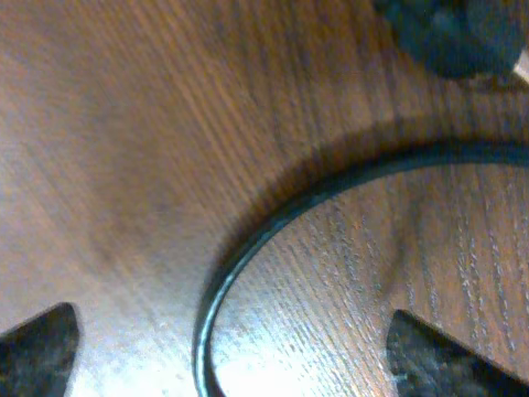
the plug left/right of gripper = right
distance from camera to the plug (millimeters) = 75
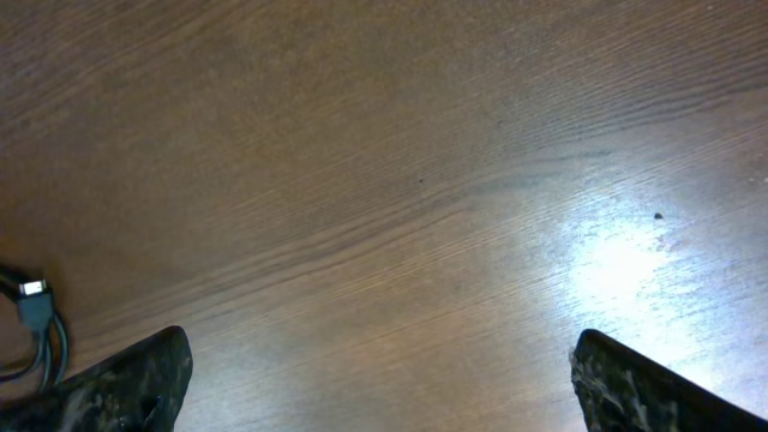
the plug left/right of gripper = left
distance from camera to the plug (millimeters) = 297
